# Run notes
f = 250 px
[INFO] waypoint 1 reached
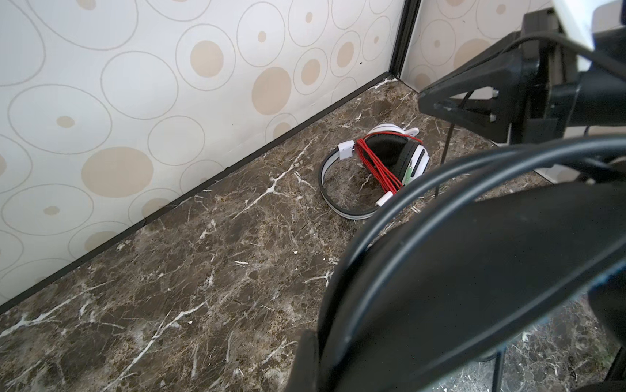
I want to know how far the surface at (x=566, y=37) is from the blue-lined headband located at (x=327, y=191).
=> 17 inches
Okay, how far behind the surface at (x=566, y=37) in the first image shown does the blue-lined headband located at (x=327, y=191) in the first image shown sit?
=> 15 inches
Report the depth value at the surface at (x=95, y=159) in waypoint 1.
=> 17 inches
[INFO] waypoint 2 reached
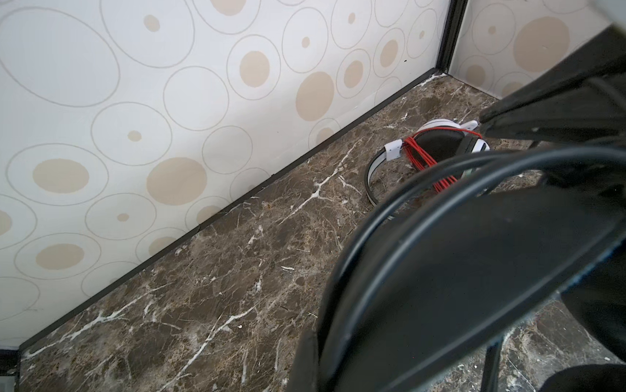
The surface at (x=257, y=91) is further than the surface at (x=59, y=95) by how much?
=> 6 inches
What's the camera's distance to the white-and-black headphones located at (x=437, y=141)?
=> 18 inches
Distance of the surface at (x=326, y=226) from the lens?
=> 19 inches
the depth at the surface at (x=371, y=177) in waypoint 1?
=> 22 inches
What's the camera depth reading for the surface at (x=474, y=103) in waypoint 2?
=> 23 inches
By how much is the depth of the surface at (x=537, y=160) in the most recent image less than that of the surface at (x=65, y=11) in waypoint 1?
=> 10 inches
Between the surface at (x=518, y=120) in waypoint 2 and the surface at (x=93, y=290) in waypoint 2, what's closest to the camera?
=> the surface at (x=518, y=120) in waypoint 2
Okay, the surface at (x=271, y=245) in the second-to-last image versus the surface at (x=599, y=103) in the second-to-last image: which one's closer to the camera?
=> the surface at (x=599, y=103) in the second-to-last image
